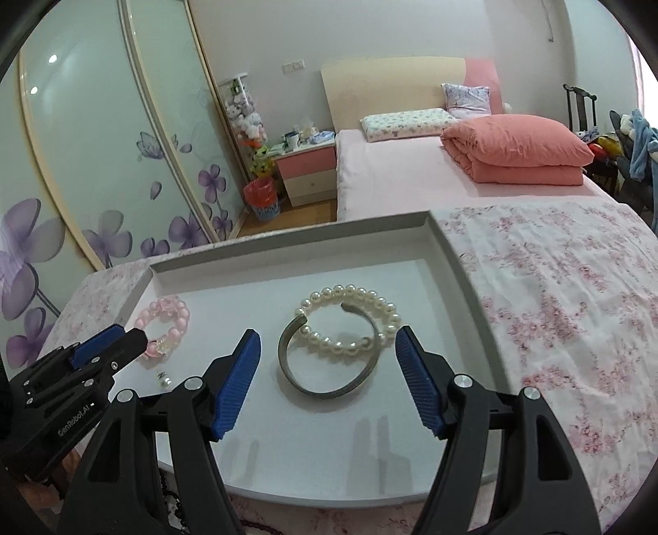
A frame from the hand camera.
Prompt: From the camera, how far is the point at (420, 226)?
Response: 0.216 m

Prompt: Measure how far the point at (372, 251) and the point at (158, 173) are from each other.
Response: 1.408 m

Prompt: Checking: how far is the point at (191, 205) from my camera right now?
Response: 1.393 m

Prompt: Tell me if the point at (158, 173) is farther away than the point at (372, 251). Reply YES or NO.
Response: YES

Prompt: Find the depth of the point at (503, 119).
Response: 0.790 m

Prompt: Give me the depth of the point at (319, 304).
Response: 0.197 m

